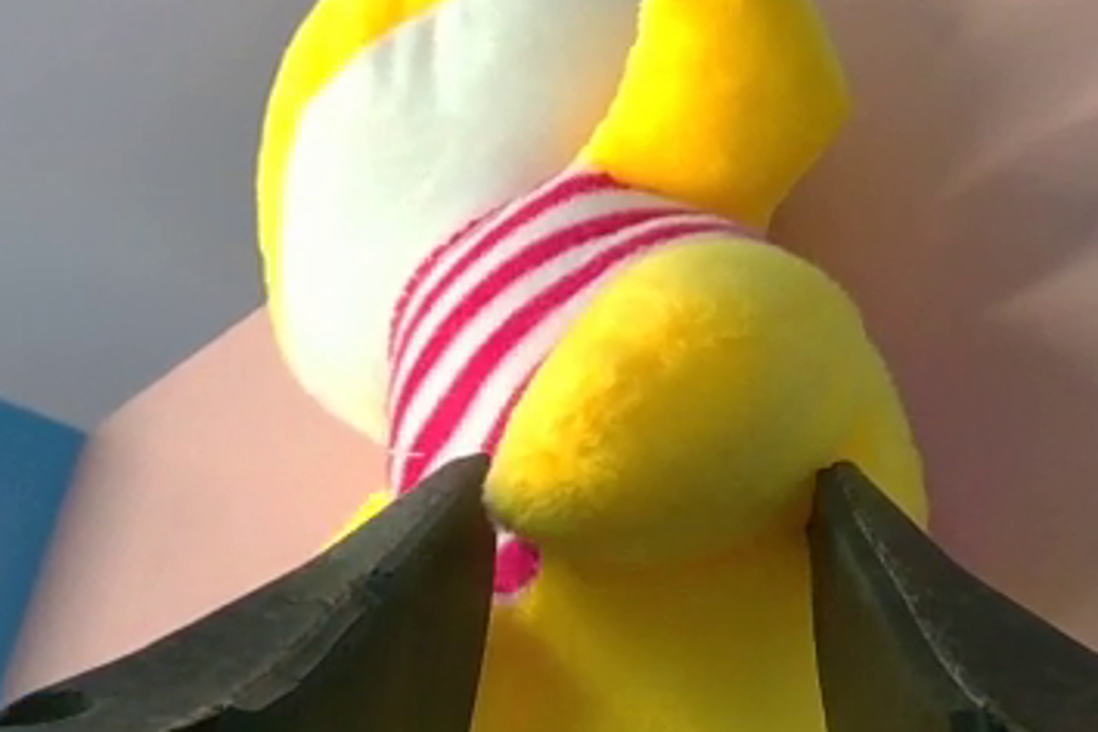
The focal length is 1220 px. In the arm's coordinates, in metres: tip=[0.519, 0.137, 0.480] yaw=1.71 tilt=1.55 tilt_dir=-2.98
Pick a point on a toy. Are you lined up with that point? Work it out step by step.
Toy: at (547, 119)
Spot straight below the gripper: (646, 488)
Gap right in the image ≈ -0.011 m
Gap up in the image ≈ 0.065 m
Image right, in the arm's axes = (cos(yaw), sin(yaw)) = (cos(1.71), sin(1.71)) = (-0.139, 0.990)
Image up, in the arm's axes = (-sin(yaw), cos(yaw)) = (-0.990, -0.139)
Move = gap right × image right + gap up × image up = -0.011 × (-0.139, 0.990) + 0.065 × (-0.990, -0.139) = (-0.063, -0.020) m
Goal = tip + move = (0.519, 0.137) + (-0.063, -0.020) = (0.456, 0.117) m
Distance to move = √((-0.063)² + (-0.020)²) = 0.066 m
Lined up (within 0.02 m)? 0.066 ≥ 0.02, so no
